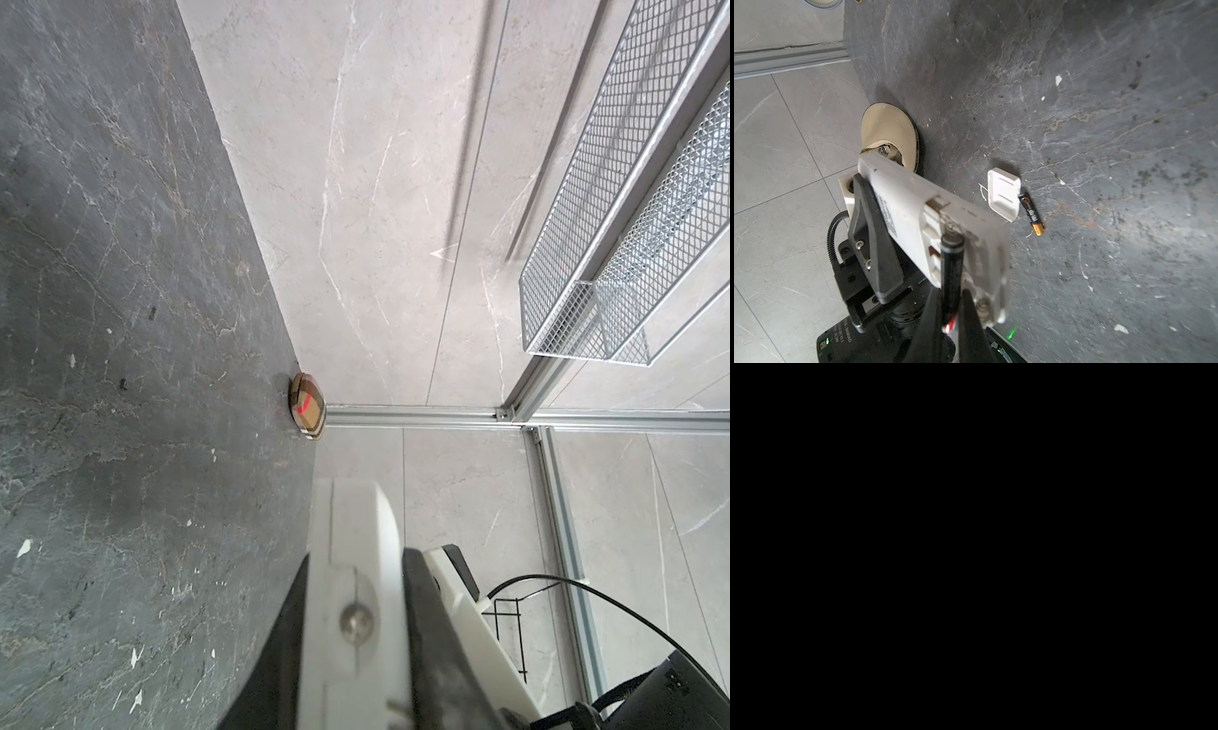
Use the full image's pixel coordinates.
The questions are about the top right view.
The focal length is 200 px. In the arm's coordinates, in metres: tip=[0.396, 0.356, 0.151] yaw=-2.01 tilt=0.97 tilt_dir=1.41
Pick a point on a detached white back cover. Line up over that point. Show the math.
Detached white back cover: at (1003, 198)
Where the gripper would land: (1092, 180)
Offset right in the picture: about -0.072 m
Offset up in the picture: about -0.072 m
Picture right, in the arm's axes = (cos(yaw), sin(yaw)) = (cos(-2.01), sin(-2.01)) = (-0.425, -0.905)
Picture up, in the arm's axes = (-sin(yaw), cos(yaw)) = (0.905, -0.425)
Move = offset right * picture right + offset up * picture up = -0.072 * (-0.425, -0.905) + (-0.072) * (0.905, -0.425) = (-0.035, 0.096) m
Target = tip + move = (0.396, 0.356) + (-0.035, 0.096) = (0.361, 0.452) m
Distance to move = sqrt((-0.035)^2 + 0.096^2) = 0.102 m
Lined up before moving (within 0.02 m)? 0.102 >= 0.02, so no
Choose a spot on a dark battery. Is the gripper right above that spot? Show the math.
Dark battery: at (952, 267)
Where the gripper would land: (1092, 180)
Offset right in the picture: about 0.001 m
Offset up in the picture: about 0.027 m (measured parallel to the ground, though from here the point appears below the landing spot)
Picture right, in the arm's axes = (cos(yaw), sin(yaw)) = (cos(-2.01), sin(-2.01)) = (-0.425, -0.905)
Picture up, in the arm's axes = (-sin(yaw), cos(yaw)) = (0.905, -0.425)
Move = offset right * picture right + offset up * picture up = 0.001 * (-0.425, -0.905) + 0.027 * (0.905, -0.425) = (0.024, -0.012) m
Target = tip + move = (0.396, 0.356) + (0.024, -0.012) = (0.420, 0.344) m
Distance to move = sqrt(0.024^2 + (-0.012)^2) = 0.027 m
Lined up (within 0.02 m)? 0.027 >= 0.02, so no
